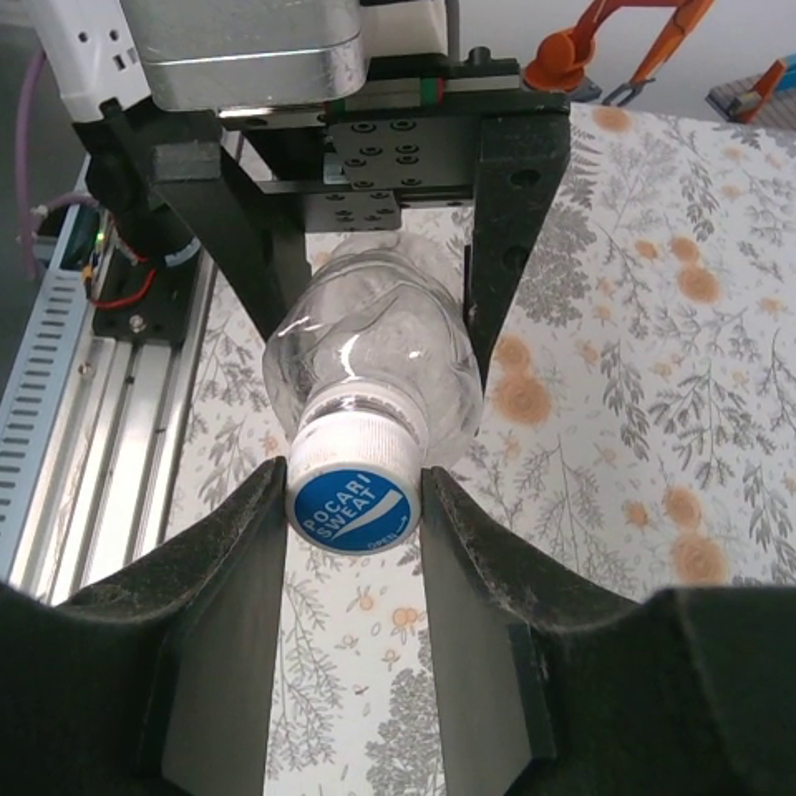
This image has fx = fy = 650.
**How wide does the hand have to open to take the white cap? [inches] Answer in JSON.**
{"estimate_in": 1.1}

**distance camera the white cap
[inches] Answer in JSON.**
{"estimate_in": 5.4}

